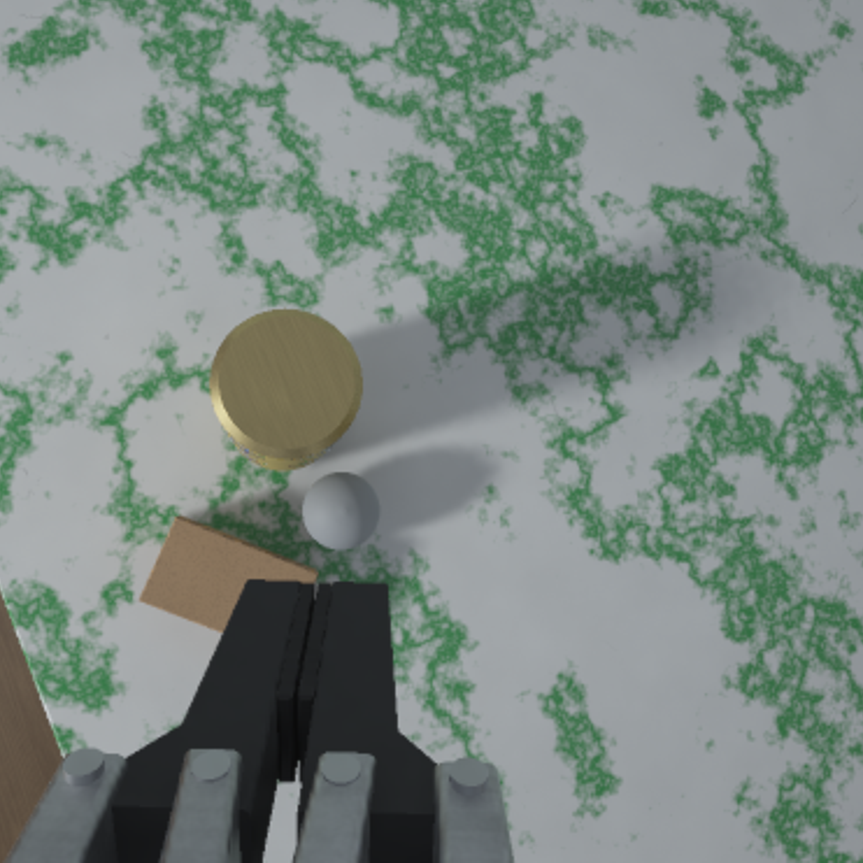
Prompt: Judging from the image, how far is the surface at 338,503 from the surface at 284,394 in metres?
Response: Approx. 0.097 metres

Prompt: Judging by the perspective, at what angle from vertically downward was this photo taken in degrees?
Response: Approx. 13°

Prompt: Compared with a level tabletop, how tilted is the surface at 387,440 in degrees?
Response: Approx. 0°

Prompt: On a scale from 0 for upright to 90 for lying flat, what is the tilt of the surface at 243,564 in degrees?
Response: Approx. 90°

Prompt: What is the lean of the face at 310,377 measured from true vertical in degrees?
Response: Approx. 90°

